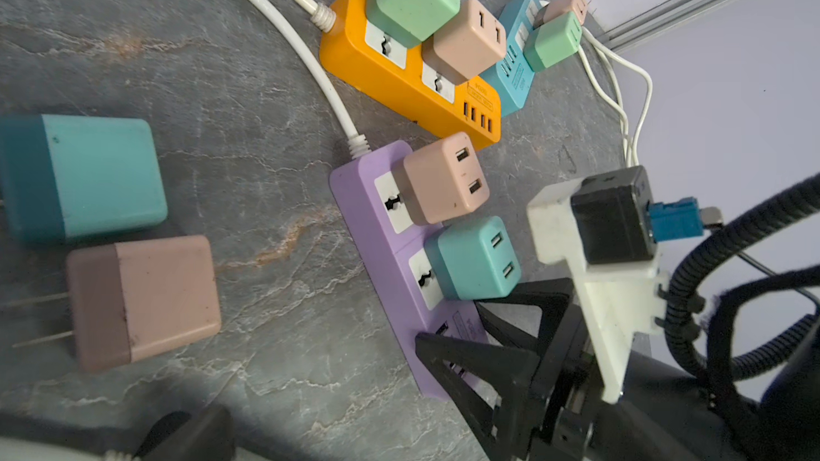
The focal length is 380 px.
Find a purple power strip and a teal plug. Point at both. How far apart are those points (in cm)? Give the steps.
Purple power strip: pixel (386, 248), depth ≈ 22.1 cm
Teal plug: pixel (471, 251), depth ≈ 21.2 cm
Offset in the image plane ≈ 4.8 cm
Depth offset = 22.1 − 21.2 = 0.9 cm
Distance = √(offset in the image plane² + depth offset²) = √(4.8² + 0.9²) = 4.9 cm
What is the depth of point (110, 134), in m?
0.143
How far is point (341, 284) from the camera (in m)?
0.229
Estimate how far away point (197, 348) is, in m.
0.173
